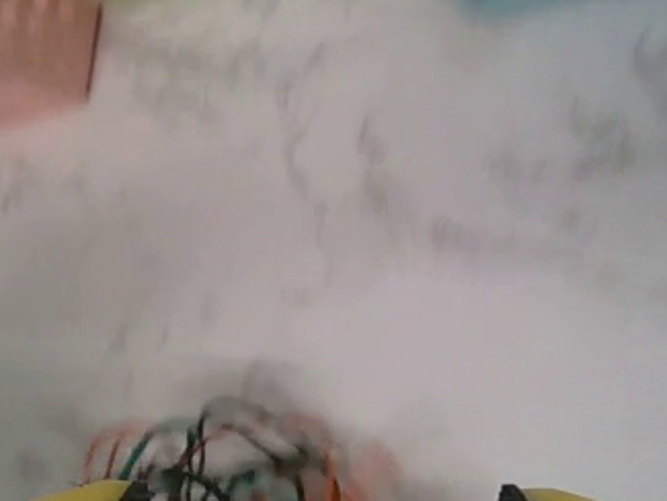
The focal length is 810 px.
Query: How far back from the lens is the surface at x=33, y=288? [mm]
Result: Approximately 416 mm
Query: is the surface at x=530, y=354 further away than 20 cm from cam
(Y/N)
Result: Y
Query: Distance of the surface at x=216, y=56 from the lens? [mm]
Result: Approximately 363 mm
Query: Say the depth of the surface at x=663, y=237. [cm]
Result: Approximately 22.7 cm
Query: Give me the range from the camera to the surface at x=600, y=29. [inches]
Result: Approximately 9.9 in
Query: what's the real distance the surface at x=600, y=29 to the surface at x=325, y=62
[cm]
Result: Approximately 11.1 cm
